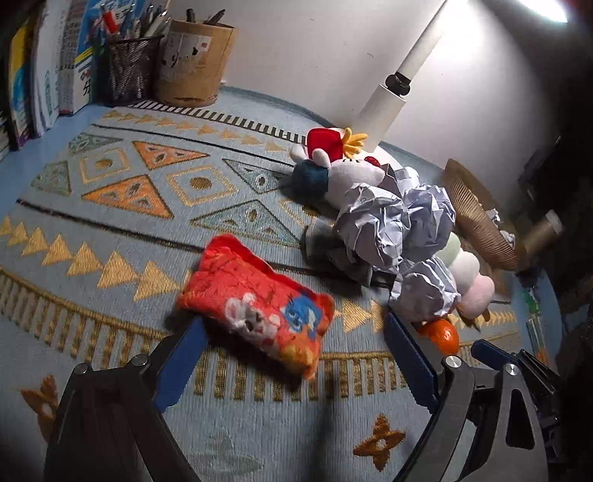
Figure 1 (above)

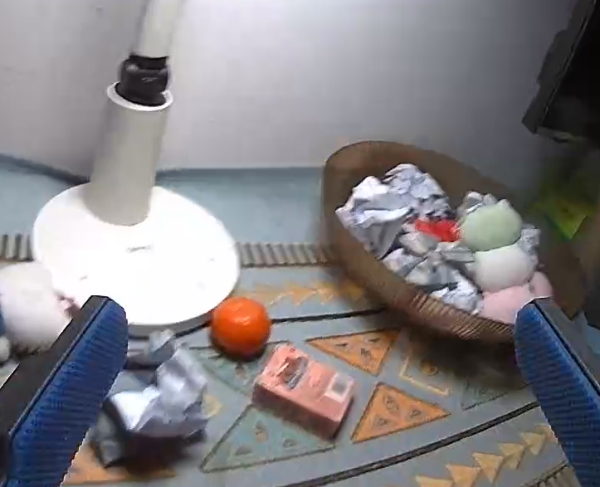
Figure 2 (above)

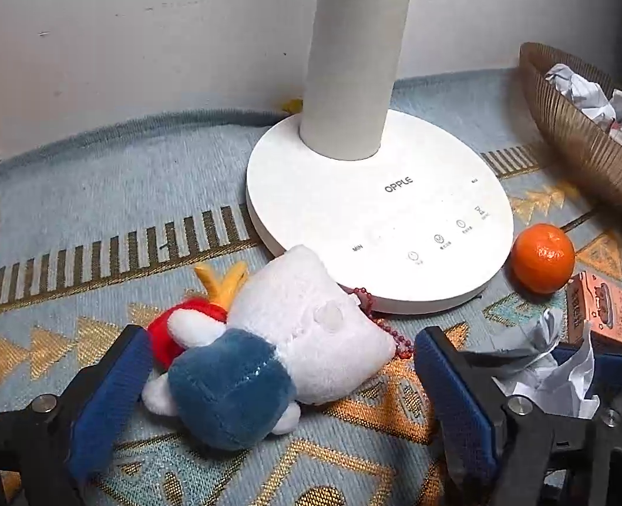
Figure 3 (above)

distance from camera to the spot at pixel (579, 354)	0.113 meters
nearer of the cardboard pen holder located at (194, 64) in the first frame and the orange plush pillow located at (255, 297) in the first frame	the orange plush pillow
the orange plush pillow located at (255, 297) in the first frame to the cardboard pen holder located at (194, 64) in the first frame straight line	0.266 meters
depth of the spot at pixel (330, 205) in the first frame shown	0.206 meters
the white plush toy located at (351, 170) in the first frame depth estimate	0.185 meters
